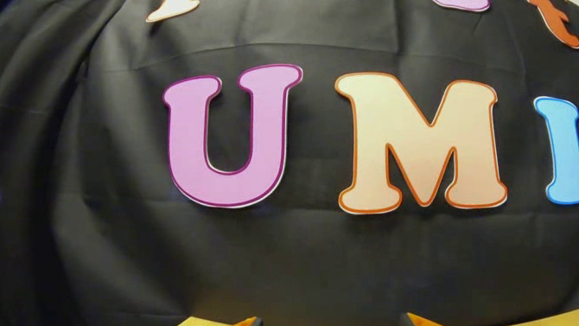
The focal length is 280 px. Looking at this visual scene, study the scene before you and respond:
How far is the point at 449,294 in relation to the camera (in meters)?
0.405

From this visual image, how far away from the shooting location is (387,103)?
0.478 metres

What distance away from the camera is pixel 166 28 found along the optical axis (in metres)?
0.637

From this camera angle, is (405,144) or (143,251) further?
(143,251)

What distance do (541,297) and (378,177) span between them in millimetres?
494

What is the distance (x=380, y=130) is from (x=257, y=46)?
1.111ft

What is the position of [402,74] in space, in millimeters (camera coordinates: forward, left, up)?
(494, -214, 208)

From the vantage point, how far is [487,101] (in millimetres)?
443

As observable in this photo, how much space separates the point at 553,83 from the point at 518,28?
194mm

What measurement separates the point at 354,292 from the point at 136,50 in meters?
0.882

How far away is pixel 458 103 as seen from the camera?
0.455 m

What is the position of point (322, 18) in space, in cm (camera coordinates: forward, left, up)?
(55.3, -5.9, 38.0)

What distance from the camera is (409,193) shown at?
0.444 m

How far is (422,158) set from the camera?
1.472 feet

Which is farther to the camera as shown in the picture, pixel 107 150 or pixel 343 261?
pixel 107 150

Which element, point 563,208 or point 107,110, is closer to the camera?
point 563,208

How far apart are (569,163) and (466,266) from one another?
362 millimetres

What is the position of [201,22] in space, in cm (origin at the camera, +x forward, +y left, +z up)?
(61.4, 24.3, 42.5)

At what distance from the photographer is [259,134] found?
50.4 centimetres

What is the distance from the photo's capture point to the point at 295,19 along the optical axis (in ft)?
1.850

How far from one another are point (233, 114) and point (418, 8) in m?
0.525
